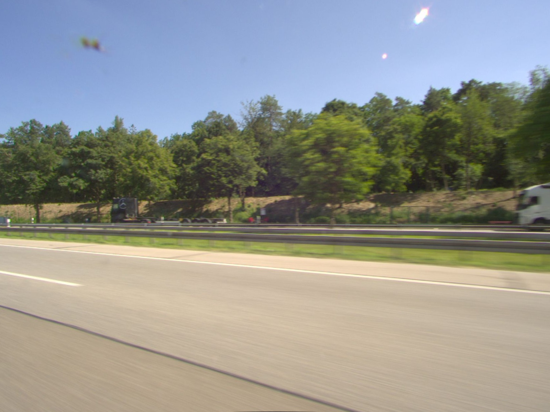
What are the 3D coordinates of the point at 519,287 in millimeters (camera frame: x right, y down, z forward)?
(5073, 1618, 6981)

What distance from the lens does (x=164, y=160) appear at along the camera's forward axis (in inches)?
1971

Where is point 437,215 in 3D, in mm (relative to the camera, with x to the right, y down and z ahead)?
(20575, 1110, 42827)

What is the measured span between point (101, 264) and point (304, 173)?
16.2 m

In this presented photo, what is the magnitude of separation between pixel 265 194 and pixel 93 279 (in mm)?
58647

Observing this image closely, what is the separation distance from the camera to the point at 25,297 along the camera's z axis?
6167 millimetres

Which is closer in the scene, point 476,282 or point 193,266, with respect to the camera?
point 476,282

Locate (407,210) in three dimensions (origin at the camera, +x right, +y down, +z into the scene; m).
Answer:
(17.55, 0.55, 44.67)

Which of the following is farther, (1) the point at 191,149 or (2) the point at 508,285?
(1) the point at 191,149

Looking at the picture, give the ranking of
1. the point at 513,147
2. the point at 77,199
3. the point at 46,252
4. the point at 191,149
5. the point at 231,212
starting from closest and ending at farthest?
the point at 46,252 < the point at 513,147 < the point at 231,212 < the point at 191,149 < the point at 77,199

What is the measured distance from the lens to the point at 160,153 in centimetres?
4934

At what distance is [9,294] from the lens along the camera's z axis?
20.9ft

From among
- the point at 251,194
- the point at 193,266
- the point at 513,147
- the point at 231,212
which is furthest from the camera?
the point at 251,194

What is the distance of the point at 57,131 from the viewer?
255 feet

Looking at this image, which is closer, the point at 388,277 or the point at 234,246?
the point at 388,277

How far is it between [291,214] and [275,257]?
38.0m

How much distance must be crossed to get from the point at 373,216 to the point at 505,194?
673 inches

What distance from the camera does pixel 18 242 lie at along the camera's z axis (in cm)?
1831

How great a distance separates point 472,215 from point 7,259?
41.0 metres

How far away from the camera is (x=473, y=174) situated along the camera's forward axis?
5551 cm

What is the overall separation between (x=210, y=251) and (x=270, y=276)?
614 cm

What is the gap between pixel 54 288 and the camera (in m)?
6.80

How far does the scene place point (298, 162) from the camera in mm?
22113
